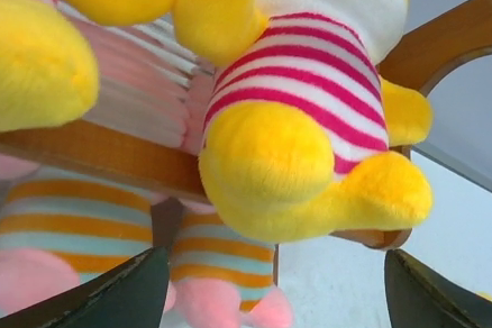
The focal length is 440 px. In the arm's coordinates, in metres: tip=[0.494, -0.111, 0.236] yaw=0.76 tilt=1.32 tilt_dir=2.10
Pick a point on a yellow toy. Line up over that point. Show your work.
Yellow toy: pixel (297, 12)
Where the gripper would land: (74, 307)
Offset right in the image ≈ 0.000 m
Offset up in the image ≈ 0.099 m
Image right, in the arm's axes = (cos(yaw), sin(yaw)) = (cos(0.76), sin(0.76)) = (0.725, 0.689)
Image up, in the arm's axes = (-sin(yaw), cos(yaw)) = (-0.689, 0.725)
Move = offset right × image right + offset up × image up = 0.000 × (0.725, 0.689) + 0.099 × (-0.689, 0.725) = (-0.068, 0.072) m
Target = tip + move = (0.494, -0.111) + (-0.068, 0.072) = (0.426, -0.039) m
Distance to move = √((-0.068)² + 0.072²) = 0.099 m
Lined up to begin with (within 0.02 m)? 0.099 ≥ 0.02, so no
